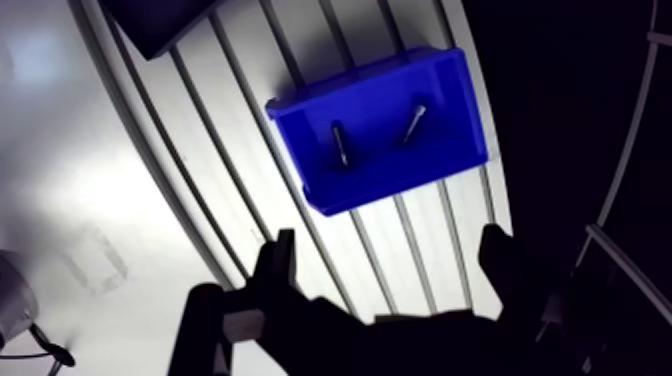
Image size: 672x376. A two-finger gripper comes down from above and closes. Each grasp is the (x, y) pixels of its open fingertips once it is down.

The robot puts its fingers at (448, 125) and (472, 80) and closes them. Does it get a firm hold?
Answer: No

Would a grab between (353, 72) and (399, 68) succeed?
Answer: No

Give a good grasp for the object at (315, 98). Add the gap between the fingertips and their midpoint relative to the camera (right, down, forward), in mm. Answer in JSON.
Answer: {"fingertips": [[374, 47], [378, 92]], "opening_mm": 38, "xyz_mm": [45, -100, 303]}

